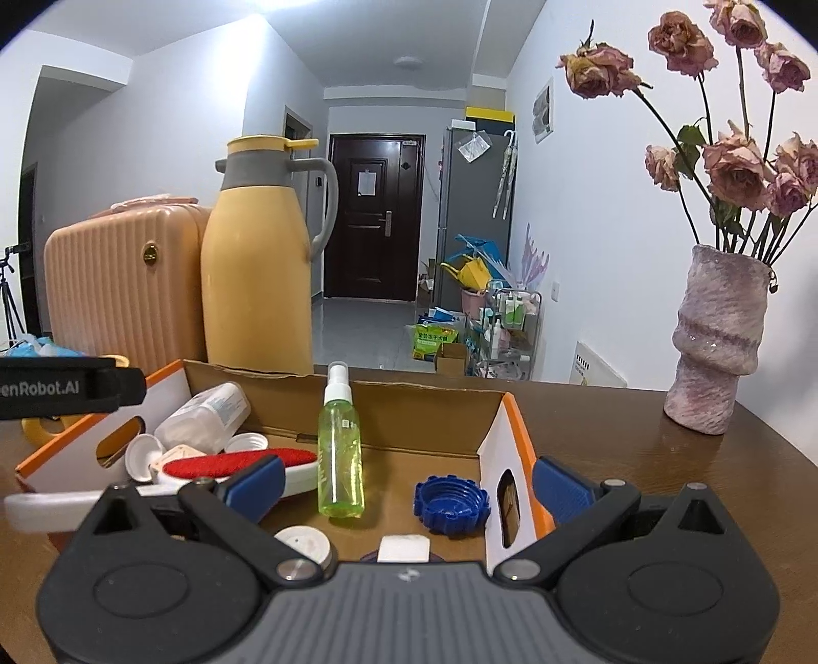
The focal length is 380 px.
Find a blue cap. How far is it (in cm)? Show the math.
Position in the image: (453, 505)
Edge pixels: (413, 505), (490, 505)
Size in pixels = 490 − 413 = 77 px
Physical size ≈ 5.4 cm
Distance from the camera = focal length × physical size ÷ size in pixels = 380 × 5.4 ÷ 77 = 26.6 cm
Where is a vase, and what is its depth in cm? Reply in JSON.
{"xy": [719, 336], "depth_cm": 35.1}
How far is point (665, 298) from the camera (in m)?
0.821
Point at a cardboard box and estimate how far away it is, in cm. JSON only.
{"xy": [490, 459], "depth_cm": 30.1}
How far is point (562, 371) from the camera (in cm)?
157.3
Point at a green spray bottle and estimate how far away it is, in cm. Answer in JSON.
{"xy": [339, 450], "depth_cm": 26.4}
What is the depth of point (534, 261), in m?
2.065
